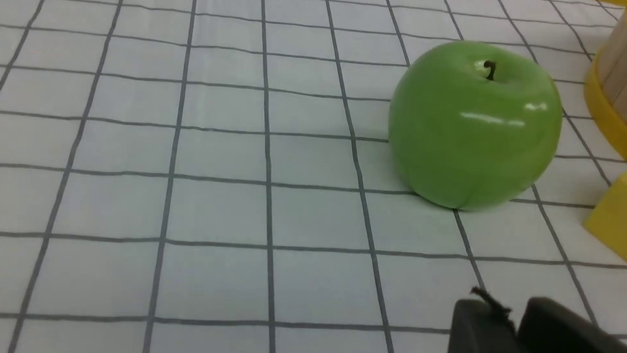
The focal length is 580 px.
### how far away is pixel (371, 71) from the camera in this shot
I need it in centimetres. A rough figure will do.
38

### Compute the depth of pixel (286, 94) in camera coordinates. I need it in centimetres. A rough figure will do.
34

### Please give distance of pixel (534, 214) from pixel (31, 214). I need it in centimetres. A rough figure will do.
24

